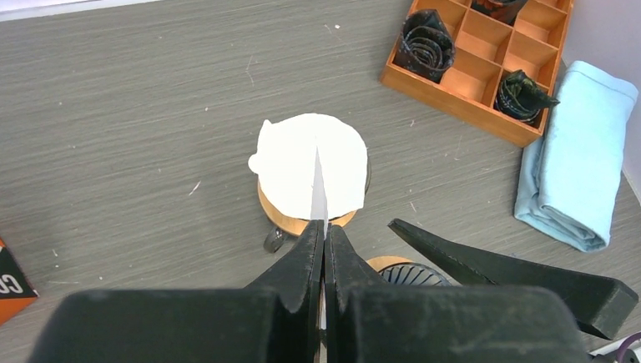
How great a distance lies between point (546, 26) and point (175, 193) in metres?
0.696

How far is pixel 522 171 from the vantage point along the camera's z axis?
1.787 feet

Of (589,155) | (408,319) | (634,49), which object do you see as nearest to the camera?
(408,319)

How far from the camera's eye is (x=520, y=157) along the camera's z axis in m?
0.575

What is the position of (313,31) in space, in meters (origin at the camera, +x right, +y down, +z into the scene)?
(-0.012, -0.250, 0.605)

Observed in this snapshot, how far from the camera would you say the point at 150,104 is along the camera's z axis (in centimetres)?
53.1

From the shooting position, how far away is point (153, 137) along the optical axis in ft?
1.693

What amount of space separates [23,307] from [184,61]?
38.7 centimetres

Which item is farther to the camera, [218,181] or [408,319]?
[218,181]

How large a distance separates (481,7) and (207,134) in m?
0.486

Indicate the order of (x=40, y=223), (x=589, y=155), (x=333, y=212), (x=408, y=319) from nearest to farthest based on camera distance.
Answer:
(x=408, y=319) → (x=333, y=212) → (x=40, y=223) → (x=589, y=155)

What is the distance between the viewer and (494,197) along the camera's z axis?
0.547 metres

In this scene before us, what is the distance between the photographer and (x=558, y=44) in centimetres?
60.1

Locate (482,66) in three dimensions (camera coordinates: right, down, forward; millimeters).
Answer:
(264, -187, 583)

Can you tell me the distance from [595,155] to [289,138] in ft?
1.589

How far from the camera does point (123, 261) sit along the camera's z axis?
0.460 metres

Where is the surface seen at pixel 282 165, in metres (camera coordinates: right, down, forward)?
(-0.034, -0.014, 0.329)

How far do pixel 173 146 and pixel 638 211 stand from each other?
737 millimetres

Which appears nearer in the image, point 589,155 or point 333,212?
point 333,212

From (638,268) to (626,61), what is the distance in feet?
1.134

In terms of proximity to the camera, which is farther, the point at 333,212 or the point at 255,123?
the point at 255,123

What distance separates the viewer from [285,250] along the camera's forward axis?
487 millimetres

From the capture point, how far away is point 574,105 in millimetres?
549
